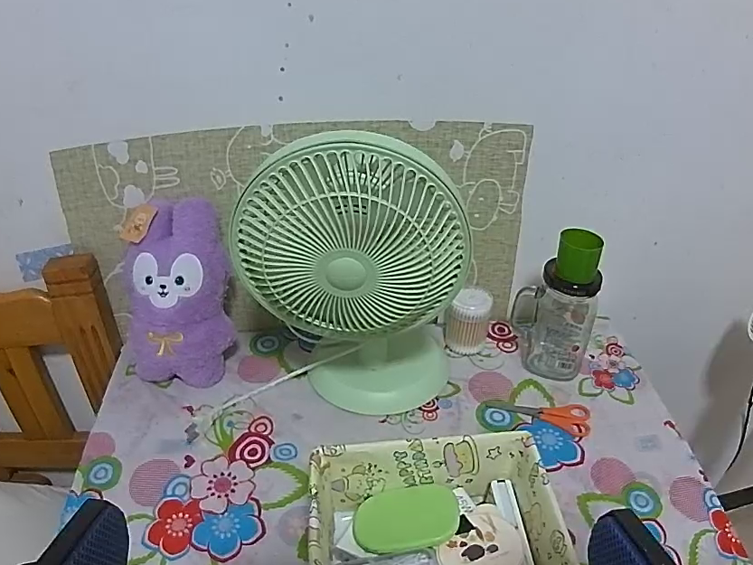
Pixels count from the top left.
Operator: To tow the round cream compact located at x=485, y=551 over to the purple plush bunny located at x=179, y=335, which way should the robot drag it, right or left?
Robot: left
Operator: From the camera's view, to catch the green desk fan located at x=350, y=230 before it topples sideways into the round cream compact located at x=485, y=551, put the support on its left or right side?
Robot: right
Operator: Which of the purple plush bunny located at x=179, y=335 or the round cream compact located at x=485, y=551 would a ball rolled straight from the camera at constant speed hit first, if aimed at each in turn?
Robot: the round cream compact
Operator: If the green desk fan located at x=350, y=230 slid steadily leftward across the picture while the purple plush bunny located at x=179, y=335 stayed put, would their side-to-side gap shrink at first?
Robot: yes
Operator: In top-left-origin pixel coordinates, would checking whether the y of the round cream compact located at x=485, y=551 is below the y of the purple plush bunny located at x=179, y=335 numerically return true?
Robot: no
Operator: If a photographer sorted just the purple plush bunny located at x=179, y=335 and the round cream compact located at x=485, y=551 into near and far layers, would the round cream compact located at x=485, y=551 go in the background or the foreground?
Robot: the foreground
